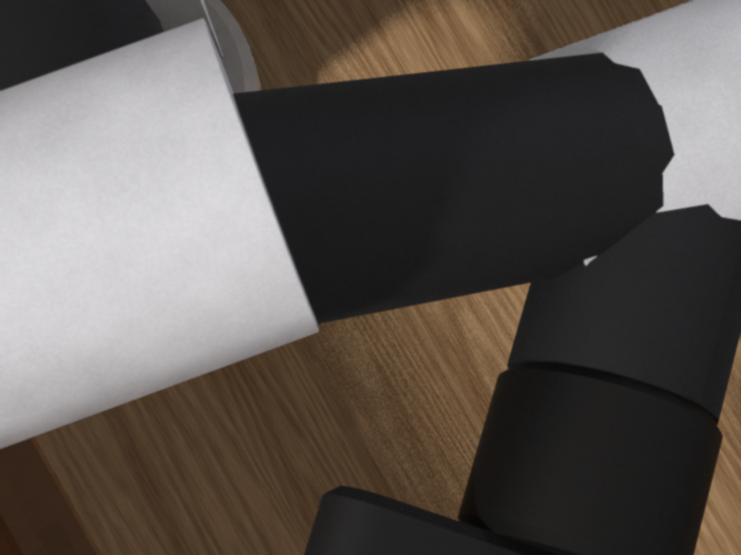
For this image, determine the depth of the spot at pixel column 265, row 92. 33.6 centimeters or so.
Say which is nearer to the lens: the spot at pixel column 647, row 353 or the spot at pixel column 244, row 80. The spot at pixel column 647, row 353 sits closer.
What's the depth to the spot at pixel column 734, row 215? The depth is 37.2 centimeters.
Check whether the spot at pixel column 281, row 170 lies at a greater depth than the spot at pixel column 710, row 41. no
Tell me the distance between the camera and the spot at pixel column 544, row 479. Depth: 35.3 centimeters.
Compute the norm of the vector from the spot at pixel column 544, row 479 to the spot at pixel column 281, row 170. Estimated: 9.8 centimeters.
